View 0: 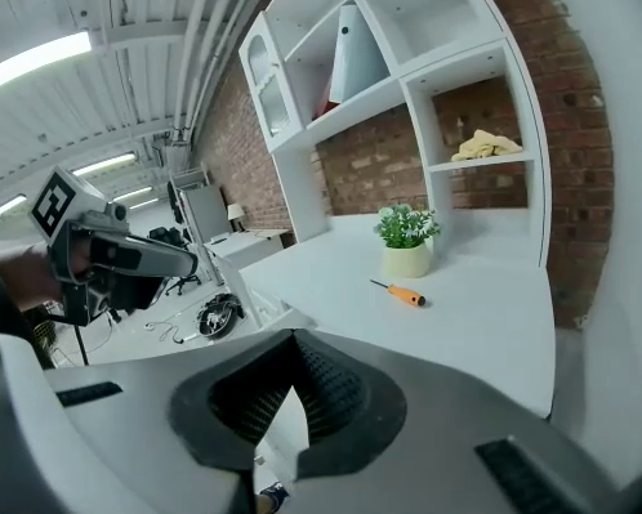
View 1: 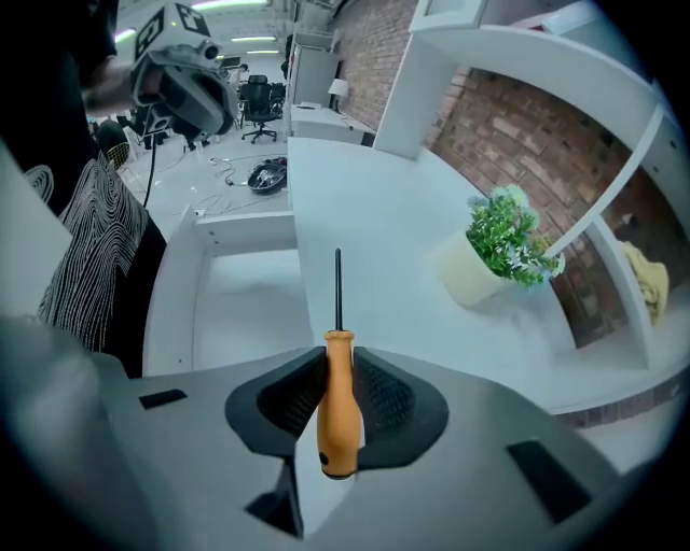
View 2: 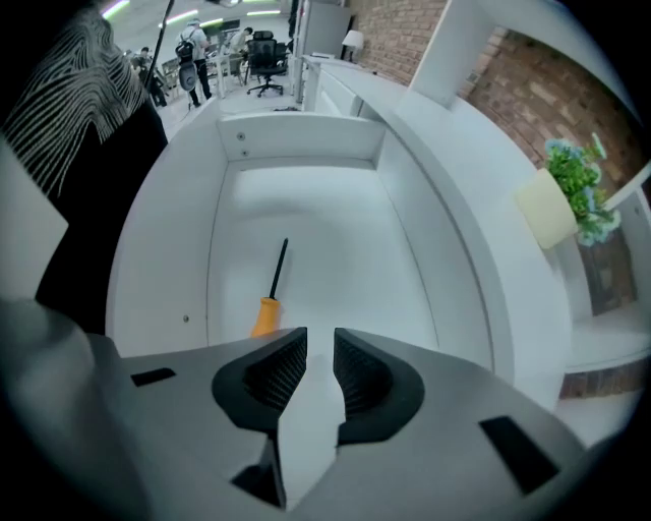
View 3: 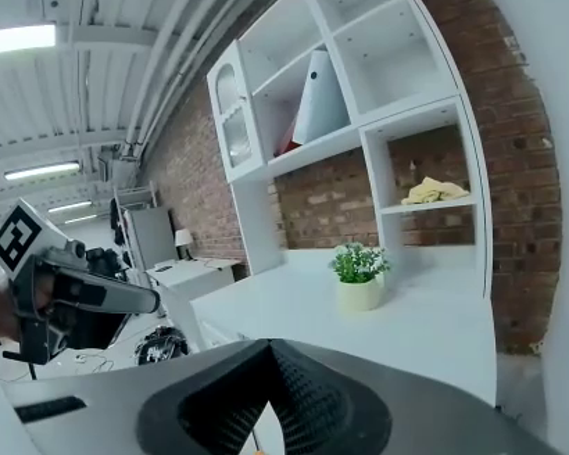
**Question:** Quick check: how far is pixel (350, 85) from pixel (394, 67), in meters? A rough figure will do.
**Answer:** 0.3

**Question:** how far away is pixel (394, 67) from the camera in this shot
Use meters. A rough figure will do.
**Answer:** 0.6

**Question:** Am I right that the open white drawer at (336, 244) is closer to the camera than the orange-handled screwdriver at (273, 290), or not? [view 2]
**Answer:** Nope.

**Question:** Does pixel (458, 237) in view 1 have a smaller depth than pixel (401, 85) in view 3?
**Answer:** Yep.

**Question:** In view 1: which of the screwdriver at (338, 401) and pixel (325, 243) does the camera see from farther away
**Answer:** pixel (325, 243)

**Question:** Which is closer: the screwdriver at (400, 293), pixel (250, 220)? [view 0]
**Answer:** screwdriver at (400, 293)

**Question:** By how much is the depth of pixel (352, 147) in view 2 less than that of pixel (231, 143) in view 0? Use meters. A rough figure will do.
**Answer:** 1.6

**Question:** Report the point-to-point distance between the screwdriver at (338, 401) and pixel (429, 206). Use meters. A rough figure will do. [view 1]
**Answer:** 0.5

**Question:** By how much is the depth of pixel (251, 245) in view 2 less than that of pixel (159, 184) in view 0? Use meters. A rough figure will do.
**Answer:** 3.3

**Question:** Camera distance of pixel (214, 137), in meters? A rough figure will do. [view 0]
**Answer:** 2.1

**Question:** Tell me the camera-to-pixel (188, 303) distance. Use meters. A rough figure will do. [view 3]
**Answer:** 1.4

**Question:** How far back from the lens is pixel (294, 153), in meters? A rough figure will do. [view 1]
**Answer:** 0.4

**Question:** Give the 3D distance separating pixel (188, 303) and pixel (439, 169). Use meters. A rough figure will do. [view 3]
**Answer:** 1.6

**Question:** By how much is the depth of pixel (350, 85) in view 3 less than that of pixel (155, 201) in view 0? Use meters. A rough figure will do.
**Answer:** 3.0

